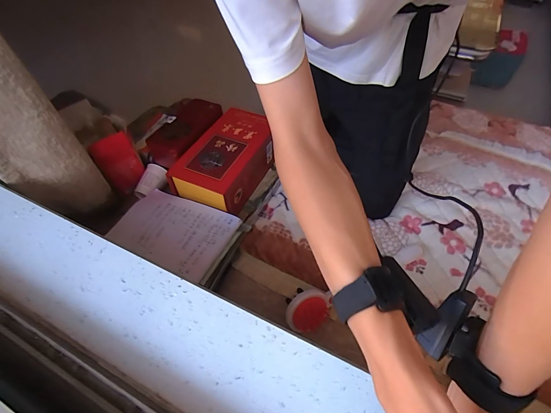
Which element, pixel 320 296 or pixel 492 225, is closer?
pixel 320 296

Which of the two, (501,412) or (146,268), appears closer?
(501,412)

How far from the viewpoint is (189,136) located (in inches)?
29.97

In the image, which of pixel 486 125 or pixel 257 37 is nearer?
pixel 257 37

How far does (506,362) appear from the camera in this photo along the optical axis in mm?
216

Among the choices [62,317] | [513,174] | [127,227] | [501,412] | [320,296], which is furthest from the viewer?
[513,174]

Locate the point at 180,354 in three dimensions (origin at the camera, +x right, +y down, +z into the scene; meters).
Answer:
(-0.111, 0.174, 0.352)

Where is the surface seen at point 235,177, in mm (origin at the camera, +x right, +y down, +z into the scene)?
(-93, -69, 705)

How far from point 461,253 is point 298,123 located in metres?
0.606

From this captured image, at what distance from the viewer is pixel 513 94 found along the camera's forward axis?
6.183 ft

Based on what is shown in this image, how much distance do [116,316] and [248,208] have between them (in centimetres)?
45.7

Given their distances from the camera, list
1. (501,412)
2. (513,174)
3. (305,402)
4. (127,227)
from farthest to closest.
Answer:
(513,174) → (127,227) → (305,402) → (501,412)

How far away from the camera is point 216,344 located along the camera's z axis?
355mm

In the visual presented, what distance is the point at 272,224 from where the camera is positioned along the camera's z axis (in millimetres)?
756

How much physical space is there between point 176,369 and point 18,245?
30.1cm

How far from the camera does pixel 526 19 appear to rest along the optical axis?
191.9cm

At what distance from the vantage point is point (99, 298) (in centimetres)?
39.3

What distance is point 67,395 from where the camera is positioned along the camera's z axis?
32.3 centimetres

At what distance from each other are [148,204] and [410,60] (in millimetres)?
629

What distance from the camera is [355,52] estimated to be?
512 millimetres

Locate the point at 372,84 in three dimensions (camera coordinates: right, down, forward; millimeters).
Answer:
(173, -217, 532)

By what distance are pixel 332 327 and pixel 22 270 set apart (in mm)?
551

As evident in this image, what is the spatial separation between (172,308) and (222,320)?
2.72 inches
